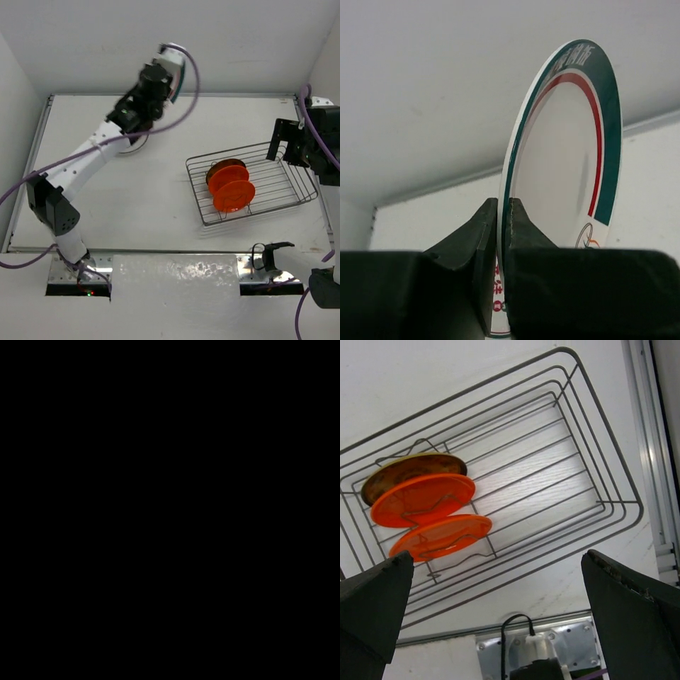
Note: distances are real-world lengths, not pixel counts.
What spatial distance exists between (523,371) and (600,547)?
0.319 meters

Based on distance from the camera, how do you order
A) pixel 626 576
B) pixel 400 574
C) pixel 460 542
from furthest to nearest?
pixel 460 542
pixel 400 574
pixel 626 576

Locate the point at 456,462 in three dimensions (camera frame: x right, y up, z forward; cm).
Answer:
(-7.4, 6.5, 38.4)

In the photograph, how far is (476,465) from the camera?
1.521 ft

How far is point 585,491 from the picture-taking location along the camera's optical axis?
1.528 feet

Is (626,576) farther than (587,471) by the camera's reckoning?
No

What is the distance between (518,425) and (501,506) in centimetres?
13.8

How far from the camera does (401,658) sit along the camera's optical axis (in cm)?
47.1

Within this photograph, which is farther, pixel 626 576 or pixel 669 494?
pixel 669 494

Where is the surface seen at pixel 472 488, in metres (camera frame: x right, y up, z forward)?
(-0.055, 0.030, 0.406)

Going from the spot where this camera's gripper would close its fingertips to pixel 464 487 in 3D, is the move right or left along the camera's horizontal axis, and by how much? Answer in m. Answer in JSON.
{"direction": "left", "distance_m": 0.058}

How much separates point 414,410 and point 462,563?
268mm

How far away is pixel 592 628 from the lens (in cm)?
45.8

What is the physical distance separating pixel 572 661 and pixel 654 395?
467 mm

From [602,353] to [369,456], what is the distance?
422 millimetres

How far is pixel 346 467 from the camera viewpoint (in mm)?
463

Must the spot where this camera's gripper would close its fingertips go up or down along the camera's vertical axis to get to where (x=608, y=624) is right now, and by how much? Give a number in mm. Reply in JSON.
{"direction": "down", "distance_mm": 22}

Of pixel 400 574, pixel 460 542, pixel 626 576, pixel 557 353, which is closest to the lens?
pixel 626 576

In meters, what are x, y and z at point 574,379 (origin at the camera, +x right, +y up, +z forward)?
(0.105, 0.214, 0.462)

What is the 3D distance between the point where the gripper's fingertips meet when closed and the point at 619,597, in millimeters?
66

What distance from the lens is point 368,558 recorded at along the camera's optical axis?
0.469 metres

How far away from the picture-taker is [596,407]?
461 millimetres

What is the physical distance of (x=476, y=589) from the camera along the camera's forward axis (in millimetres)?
472

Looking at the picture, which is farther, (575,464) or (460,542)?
(575,464)

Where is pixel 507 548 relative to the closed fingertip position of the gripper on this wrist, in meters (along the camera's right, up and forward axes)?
(0.003, -0.041, 0.320)

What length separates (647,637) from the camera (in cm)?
8.5

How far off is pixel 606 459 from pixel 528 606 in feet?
0.914
